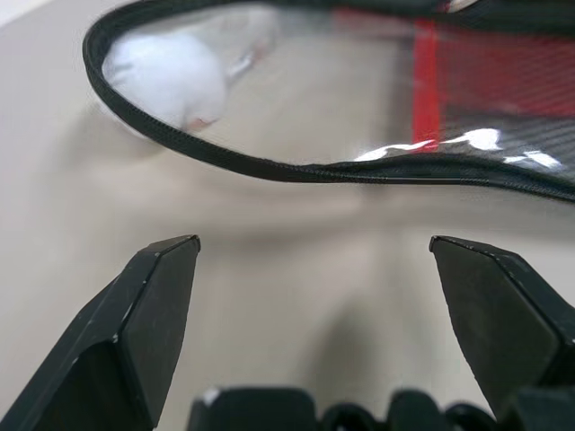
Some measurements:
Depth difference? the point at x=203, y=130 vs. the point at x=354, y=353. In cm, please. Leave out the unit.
7.3

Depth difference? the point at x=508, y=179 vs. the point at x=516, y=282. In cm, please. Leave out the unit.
6.3

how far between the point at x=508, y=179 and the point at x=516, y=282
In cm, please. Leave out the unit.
7.8

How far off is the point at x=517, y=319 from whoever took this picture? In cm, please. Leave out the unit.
6.6

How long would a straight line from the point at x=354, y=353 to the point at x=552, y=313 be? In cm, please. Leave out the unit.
6.6

